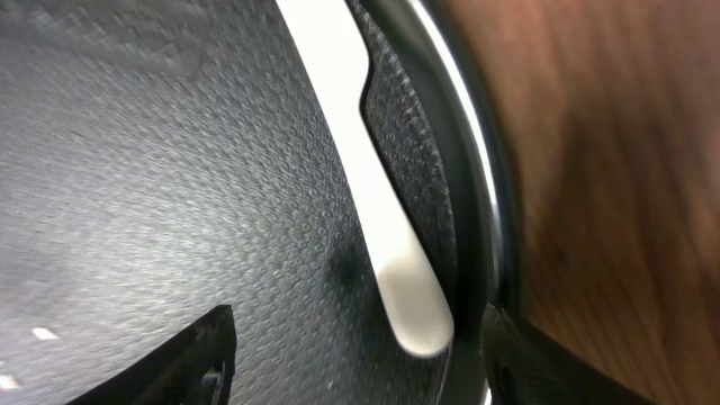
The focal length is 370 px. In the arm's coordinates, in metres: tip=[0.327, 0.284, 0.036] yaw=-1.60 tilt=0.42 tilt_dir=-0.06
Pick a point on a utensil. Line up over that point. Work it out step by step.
Utensil: pixel (371, 192)
Spot straight below the gripper: (355, 292)
Error right in the image ≈ 0.005 m
Error up in the image ≈ 0.037 m
Image right, in the arm's axes = (cos(yaw), sin(yaw)) = (cos(-1.60), sin(-1.60)) = (-0.029, -1.000)
Image up, in the arm's axes = (-sin(yaw), cos(yaw)) = (1.000, -0.029)
Move = error right × image right + error up × image up = 0.005 × (-0.029, -1.000) + 0.037 × (1.000, -0.029) = (0.037, -0.006) m
New position = tip + move = (0.327, 0.284) + (0.037, -0.006) = (0.364, 0.278) m
Length of the move = √(0.037² + (-0.006)²) = 0.037 m
Lined up already (within 0.02 m)? 0.037 ≥ 0.02, so no
